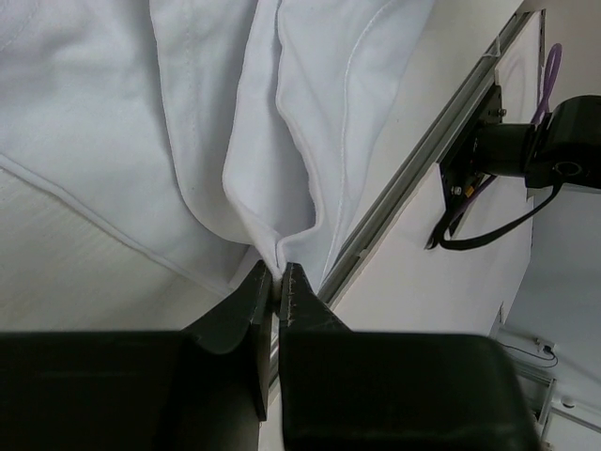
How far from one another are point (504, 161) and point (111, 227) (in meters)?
0.414

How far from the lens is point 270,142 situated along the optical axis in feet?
0.582

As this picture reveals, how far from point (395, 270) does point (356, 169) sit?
178mm

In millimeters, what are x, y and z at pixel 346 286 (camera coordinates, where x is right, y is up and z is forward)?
(44, -48, 309)

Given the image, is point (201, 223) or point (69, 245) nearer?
point (69, 245)

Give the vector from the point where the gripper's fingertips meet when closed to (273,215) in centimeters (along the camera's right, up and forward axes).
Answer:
(-0.4, 2.3, 3.3)

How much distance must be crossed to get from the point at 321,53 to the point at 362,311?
22.0 centimetres

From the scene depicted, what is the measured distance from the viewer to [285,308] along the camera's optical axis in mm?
95

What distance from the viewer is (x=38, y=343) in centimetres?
3.4

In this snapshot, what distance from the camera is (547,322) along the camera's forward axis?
118.8cm

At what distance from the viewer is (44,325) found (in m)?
0.148

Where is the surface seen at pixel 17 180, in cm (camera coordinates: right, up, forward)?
(-10.0, 1.8, 13.2)

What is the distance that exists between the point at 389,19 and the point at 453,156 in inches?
8.07

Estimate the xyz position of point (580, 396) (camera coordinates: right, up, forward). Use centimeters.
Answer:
(129.0, -75.3, 163.9)

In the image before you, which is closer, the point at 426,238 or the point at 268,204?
the point at 268,204

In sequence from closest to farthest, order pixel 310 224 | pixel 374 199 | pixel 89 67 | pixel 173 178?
pixel 89 67, pixel 173 178, pixel 310 224, pixel 374 199

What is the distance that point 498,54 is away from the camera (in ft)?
1.576

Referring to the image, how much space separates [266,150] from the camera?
0.581 feet

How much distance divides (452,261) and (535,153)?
163mm

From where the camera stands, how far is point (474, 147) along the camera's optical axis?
0.433 m

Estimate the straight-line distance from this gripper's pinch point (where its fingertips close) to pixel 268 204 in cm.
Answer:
4.3

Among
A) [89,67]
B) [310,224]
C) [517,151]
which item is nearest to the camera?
[89,67]

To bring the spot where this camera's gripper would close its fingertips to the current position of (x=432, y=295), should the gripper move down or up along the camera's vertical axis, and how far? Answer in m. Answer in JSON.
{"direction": "down", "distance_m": 0.065}

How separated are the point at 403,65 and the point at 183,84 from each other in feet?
0.559

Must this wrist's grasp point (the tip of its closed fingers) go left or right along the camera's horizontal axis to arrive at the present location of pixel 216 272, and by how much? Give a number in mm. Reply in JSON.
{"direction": "left", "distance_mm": 37}

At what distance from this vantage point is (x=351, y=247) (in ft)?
1.026

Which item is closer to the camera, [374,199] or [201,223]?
[201,223]
